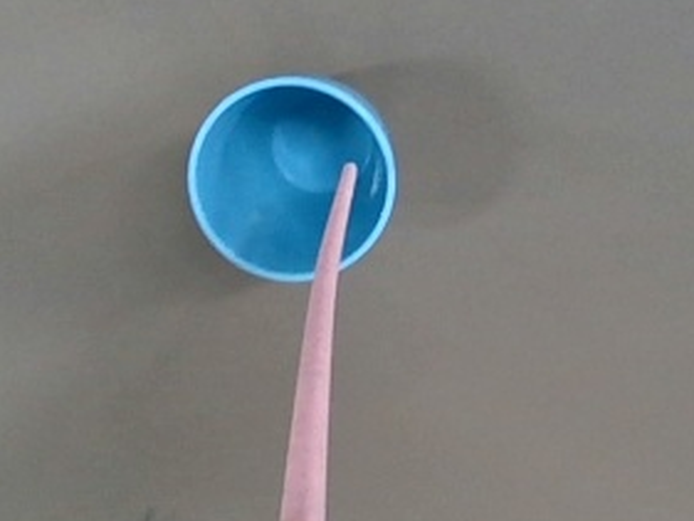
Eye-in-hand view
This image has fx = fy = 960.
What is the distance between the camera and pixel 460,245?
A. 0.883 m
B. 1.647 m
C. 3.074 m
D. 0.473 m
D.

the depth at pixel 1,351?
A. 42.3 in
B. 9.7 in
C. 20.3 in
C.

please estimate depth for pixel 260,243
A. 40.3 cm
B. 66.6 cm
A.

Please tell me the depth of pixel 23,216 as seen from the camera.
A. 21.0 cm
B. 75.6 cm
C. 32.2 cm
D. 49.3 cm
D.

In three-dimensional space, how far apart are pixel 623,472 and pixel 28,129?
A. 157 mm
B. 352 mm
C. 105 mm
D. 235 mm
B.

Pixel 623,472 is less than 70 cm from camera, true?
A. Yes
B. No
A.

